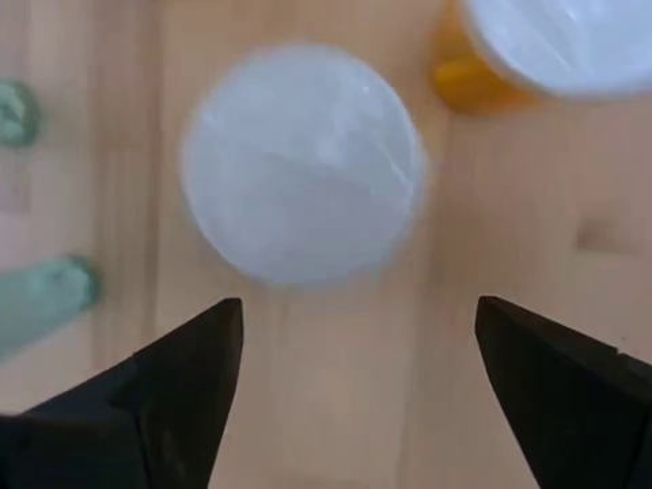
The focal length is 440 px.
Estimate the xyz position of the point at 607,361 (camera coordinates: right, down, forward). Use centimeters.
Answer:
(4.6, 1.9, 7.1)

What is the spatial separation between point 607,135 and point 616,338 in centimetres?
6.8

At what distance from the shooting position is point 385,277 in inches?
5.86

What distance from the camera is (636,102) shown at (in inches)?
5.29

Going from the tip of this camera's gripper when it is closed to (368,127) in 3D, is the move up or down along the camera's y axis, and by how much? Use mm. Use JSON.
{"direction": "up", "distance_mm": 39}

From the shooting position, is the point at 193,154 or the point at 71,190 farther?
the point at 71,190

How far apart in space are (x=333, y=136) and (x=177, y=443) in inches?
2.21

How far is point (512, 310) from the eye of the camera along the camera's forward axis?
0.313 feet

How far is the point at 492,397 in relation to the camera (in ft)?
0.504

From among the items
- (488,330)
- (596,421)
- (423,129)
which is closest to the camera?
(596,421)

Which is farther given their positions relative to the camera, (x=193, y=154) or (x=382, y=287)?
(x=382, y=287)

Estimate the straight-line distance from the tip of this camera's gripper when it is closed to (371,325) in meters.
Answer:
0.044

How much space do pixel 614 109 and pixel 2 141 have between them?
0.637 feet

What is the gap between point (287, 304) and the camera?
15.3 centimetres

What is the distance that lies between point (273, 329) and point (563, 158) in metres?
0.111

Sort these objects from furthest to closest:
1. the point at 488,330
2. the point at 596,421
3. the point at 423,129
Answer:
the point at 423,129, the point at 488,330, the point at 596,421

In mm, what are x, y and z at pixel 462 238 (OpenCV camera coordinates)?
(45, -2, 145)

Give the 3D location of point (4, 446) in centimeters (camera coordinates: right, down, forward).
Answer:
(-2.7, 1.7, 3.6)

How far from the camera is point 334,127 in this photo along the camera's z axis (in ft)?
0.248

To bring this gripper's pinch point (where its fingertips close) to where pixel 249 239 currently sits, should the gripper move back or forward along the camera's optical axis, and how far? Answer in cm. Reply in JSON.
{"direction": "back", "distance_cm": 3.0}

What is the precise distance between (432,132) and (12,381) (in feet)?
0.585

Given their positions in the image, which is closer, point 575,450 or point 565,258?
point 575,450

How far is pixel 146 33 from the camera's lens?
0.140 m

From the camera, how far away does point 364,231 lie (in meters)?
0.078

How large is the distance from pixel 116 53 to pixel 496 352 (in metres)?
0.144

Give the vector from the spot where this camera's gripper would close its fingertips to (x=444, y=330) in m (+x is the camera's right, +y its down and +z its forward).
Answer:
(0.030, 0.011, 0.041)

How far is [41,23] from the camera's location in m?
0.142
